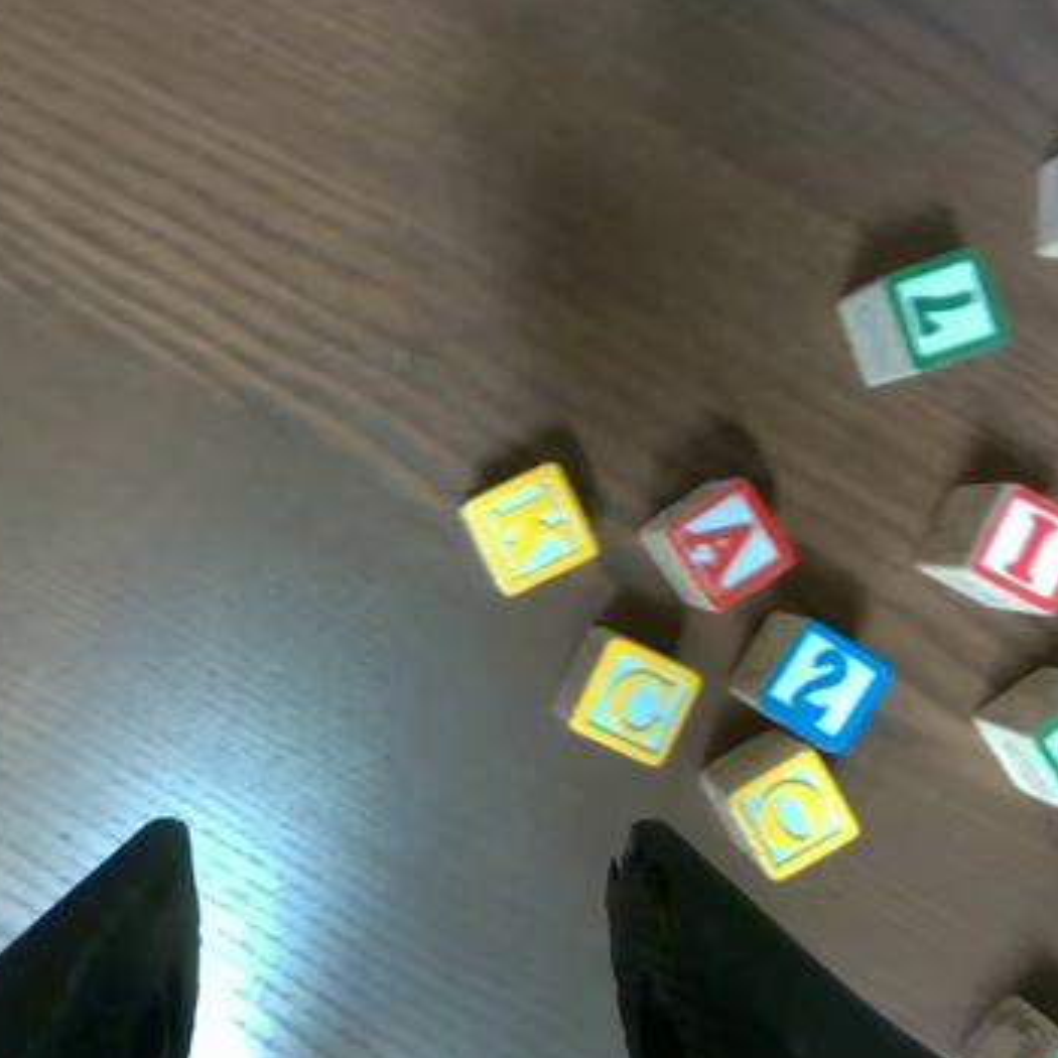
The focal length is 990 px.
### If the robot finishes with the yellow block at pixel 527,524 and moves on to the green-faced cube at pixel 923,318, is its sideways motion in the image to the left or right?
Right

### If you rotated this photo by 180 degrees, would the green-faced cube at pixel 923,318 be the lower of the two, compared with the yellow block at pixel 527,524?
Yes

### Between the claim that the yellow block at pixel 527,524 is further left than the green-faced cube at pixel 923,318 and the claim that the green-faced cube at pixel 923,318 is further left than the yellow block at pixel 527,524, which is correct, the first claim or the second claim?
The first claim

